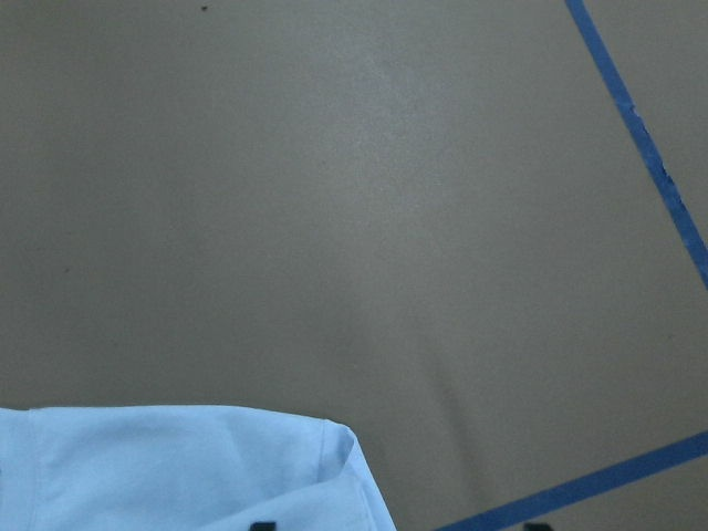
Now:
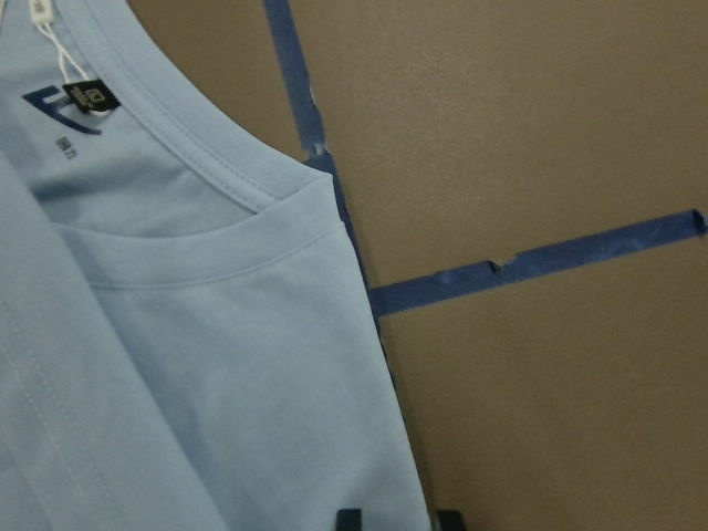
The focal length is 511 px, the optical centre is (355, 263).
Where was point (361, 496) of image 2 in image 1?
out of view
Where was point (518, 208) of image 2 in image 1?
out of view
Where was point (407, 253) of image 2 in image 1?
out of view
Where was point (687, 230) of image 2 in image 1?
out of view
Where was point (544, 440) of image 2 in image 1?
out of view
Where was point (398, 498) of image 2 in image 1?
out of view
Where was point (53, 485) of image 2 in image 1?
out of view
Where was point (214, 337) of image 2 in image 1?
out of view
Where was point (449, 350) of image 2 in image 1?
out of view
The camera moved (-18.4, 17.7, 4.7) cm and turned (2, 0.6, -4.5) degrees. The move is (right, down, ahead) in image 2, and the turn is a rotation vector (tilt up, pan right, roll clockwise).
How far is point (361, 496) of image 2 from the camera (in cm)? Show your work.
In image 1: out of view, so can't triangulate
Depth by eye ≈ 15.5 cm
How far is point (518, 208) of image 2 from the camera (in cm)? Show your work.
In image 1: out of view, so can't triangulate
Depth by eye ≈ 18.4 cm
